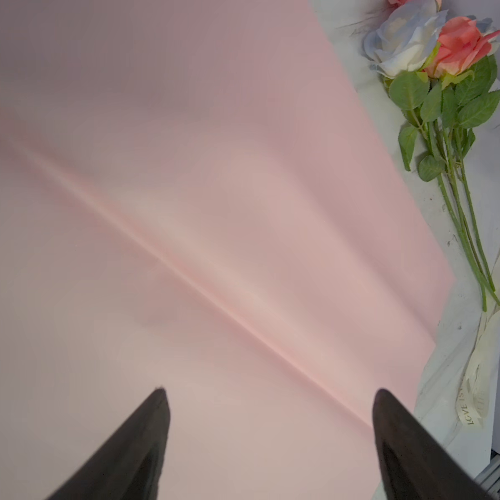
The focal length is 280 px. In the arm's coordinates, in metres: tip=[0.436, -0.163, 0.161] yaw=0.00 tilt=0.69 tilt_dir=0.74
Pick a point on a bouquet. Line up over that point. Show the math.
Bouquet: at (429, 53)
Going straight down, the gripper lands at: (174, 314)
Error right in the image ≈ 0.233 m
Error up in the image ≈ 0.226 m
Image right, in the arm's axes = (cos(yaw), sin(yaw)) = (cos(0.00), sin(0.00)) = (1.000, 0.000)
Image up, in the arm's axes = (-sin(yaw), cos(yaw)) = (0.000, 1.000)
Move = error right × image right + error up × image up = 0.233 × (1.000, 0.000) + 0.226 × (0.000, 1.000) = (0.233, 0.226) m
New position = tip + move = (0.436, -0.163) + (0.233, 0.226) = (0.669, 0.063) m
Length of the move = √(0.233² + 0.226²) = 0.325 m
Lined up before the move (within 0.02 m)? 0.325 ≥ 0.02, so no
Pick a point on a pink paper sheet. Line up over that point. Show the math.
Pink paper sheet: at (187, 117)
Going straight down, the gripper lands at: (174, 314)
Error right in the image ≈ 0.010 m
Error up in the image ≈ 0.138 m
Image right, in the arm's axes = (cos(yaw), sin(yaw)) = (cos(0.00), sin(0.00)) = (1.000, 0.000)
Image up, in the arm's axes = (-sin(yaw), cos(yaw)) = (0.000, 1.000)
Move = error right × image right + error up × image up = 0.010 × (1.000, 0.000) + 0.138 × (0.000, 1.000) = (0.010, 0.138) m
New position = tip + move = (0.436, -0.163) + (0.010, 0.138) = (0.446, -0.025) m
Length of the move = √(0.010² + 0.138²) = 0.138 m
Lined up before the move (within 0.02 m)? 0.138 ≥ 0.02, so no
